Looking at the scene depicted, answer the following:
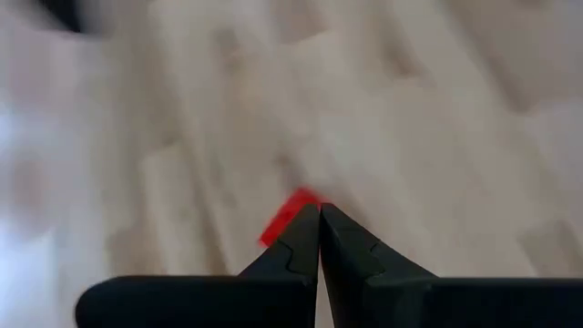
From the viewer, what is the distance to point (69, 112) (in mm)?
252

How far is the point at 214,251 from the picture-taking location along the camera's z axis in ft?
0.67

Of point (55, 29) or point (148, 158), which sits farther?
point (55, 29)

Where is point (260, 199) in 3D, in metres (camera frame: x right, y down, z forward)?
(-0.024, 0.024, 0.210)

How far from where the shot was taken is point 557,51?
205 mm

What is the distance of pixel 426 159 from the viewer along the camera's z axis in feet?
0.66

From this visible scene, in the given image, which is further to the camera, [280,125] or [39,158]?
[39,158]

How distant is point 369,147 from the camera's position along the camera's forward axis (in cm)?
20.8

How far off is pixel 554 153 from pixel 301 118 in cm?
16.8

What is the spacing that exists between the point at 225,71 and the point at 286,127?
0.237 ft

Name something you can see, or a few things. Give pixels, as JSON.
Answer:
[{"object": "red block", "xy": [283, 217]}]

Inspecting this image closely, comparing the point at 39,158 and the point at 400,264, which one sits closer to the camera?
the point at 400,264

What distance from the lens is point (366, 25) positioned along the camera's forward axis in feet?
0.76

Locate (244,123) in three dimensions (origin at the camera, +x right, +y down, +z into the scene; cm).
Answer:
(-3.7, -3.3, 22.6)

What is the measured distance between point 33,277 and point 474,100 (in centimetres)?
34.8

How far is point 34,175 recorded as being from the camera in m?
0.24

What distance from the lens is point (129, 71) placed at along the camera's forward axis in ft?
0.83

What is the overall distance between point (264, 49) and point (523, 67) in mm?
190
